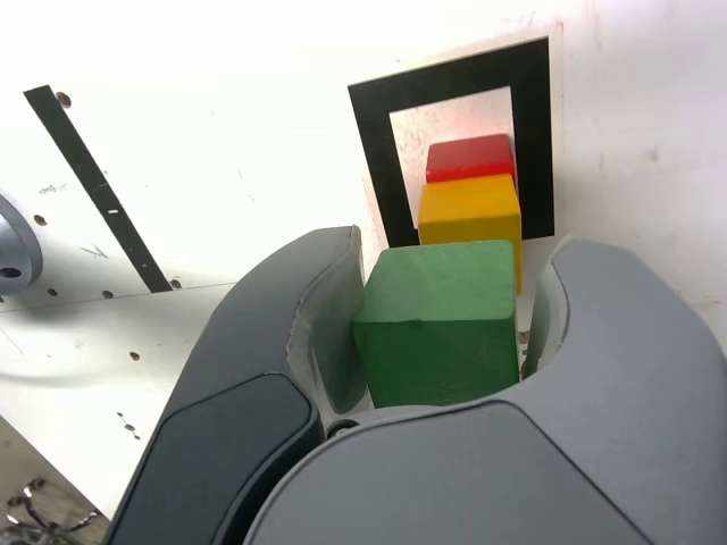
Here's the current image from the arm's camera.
Give me the depth of the spot at (274,200). No need to be exact.
Answer:
0.27 metres.
What is the distance between the yellow cube at (469,211) and the red cube at (469,157), measured point to point? No need to be exact.
Answer:
0.05 metres.
From where the camera sits, does the red cube at (469,157) lie nearer than the yellow cube at (469,211)?
Answer:
Nope.
